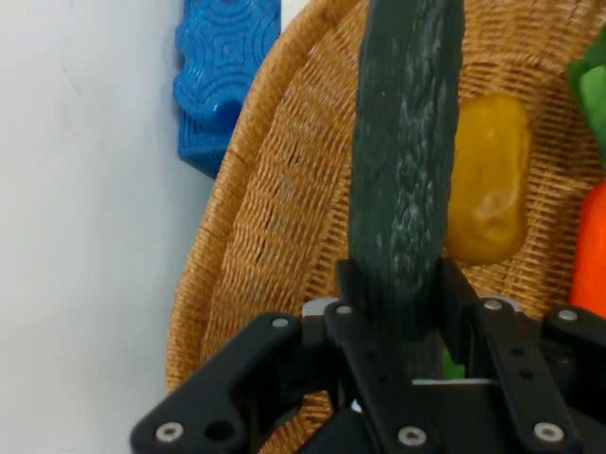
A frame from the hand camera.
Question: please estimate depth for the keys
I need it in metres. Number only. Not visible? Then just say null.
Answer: null

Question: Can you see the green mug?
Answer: Nope.

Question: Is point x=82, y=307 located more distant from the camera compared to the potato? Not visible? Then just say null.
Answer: Yep.

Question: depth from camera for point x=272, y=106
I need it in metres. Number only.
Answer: 0.341

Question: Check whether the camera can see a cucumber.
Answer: Yep.

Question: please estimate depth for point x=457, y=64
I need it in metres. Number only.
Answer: 0.170

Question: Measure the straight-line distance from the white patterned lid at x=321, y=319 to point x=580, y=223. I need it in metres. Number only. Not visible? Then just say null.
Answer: null

